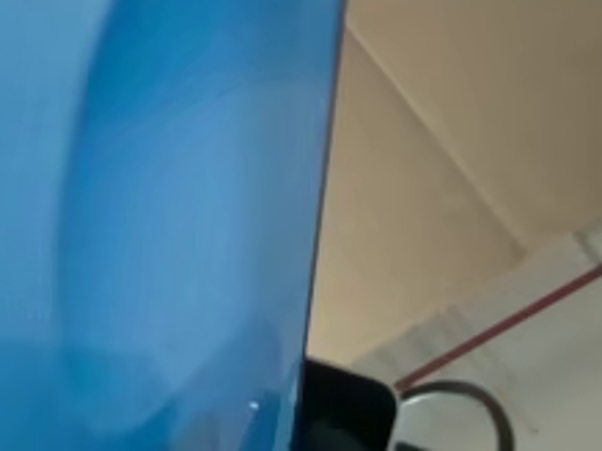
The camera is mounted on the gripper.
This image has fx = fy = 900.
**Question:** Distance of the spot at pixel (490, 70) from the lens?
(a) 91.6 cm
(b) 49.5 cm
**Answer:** a

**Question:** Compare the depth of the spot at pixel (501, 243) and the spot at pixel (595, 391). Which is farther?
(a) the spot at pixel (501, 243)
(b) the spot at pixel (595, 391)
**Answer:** b

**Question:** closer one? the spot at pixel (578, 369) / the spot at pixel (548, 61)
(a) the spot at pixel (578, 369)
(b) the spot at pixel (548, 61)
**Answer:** b

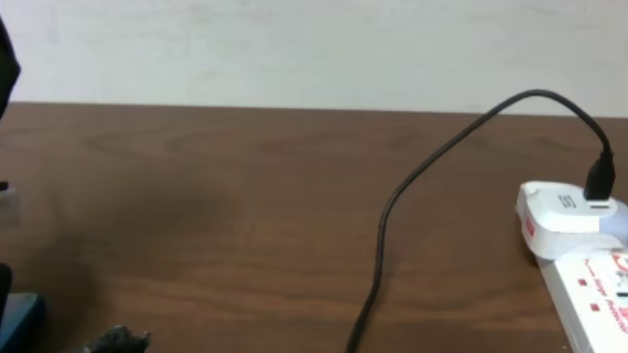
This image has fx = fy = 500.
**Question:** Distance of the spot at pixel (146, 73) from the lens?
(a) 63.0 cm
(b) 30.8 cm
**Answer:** a

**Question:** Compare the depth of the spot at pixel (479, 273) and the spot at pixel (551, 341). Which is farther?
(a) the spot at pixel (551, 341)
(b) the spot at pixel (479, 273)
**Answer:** b

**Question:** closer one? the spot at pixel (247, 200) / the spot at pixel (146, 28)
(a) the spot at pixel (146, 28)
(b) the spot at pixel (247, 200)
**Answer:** b

